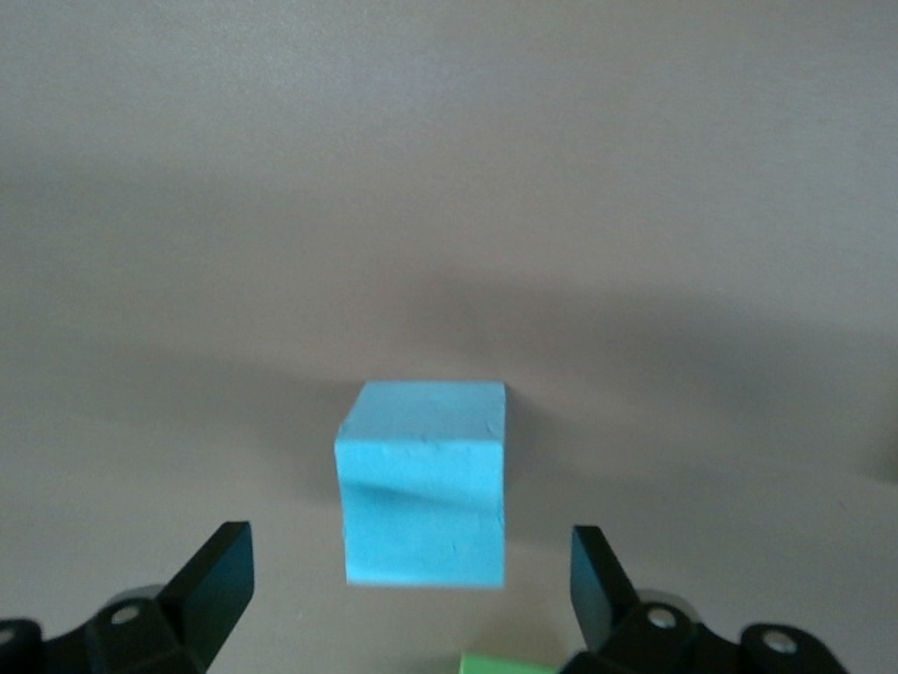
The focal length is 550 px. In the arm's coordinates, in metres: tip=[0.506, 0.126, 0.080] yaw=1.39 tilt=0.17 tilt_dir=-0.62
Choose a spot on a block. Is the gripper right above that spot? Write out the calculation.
Block: at (418, 448)
Where the gripper would land: (424, 497)
Gap right in the picture ~ -0.001 m
Gap up in the picture ~ 0.019 m
Picture right, in the arm's axes = (cos(yaw), sin(yaw)) = (cos(1.39), sin(1.39)) = (0.180, 0.984)
Picture up, in the arm's axes = (-sin(yaw), cos(yaw)) = (-0.984, 0.180)
Move = gap right * picture right + gap up * picture up = -0.001 * (0.180, 0.984) + 0.019 * (-0.984, 0.180) = (-0.019, 0.002) m
Target = tip + move = (0.506, 0.126) + (-0.019, 0.002) = (0.487, 0.128) m
Distance to move = sqrt((-0.019)**2 + 0.002**2) = 0.019 m
Lined up (within 0.02 m)? 0.019 < 0.02, so yes
